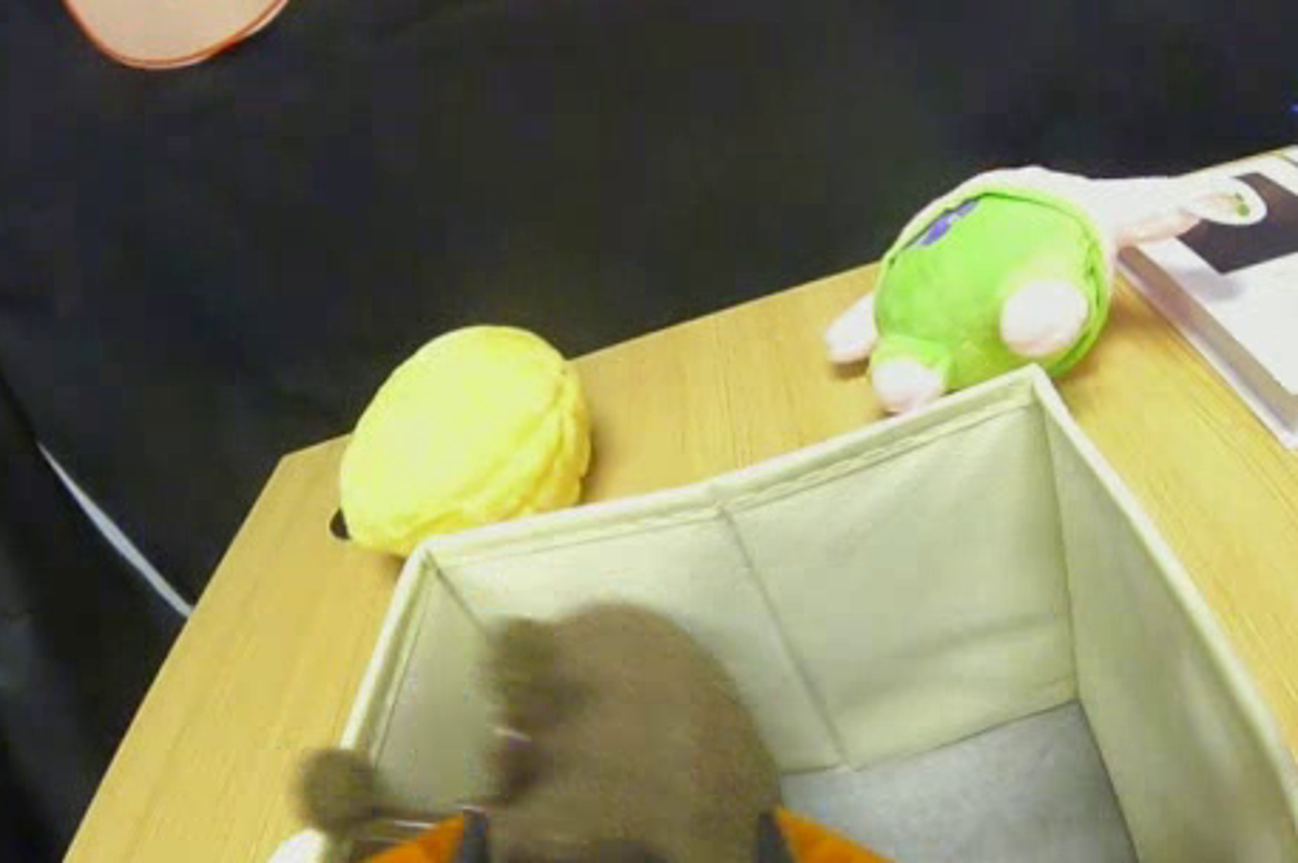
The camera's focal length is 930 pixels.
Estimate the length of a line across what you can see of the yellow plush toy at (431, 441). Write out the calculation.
Real span ≈ 15.2 cm
Edges: (340, 469), (585, 395)
Apparent span = √((585 - 340)² + (469 - 395)²) = 256 px
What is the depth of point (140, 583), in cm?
94.6
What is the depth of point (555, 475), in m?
0.522
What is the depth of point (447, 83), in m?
0.677
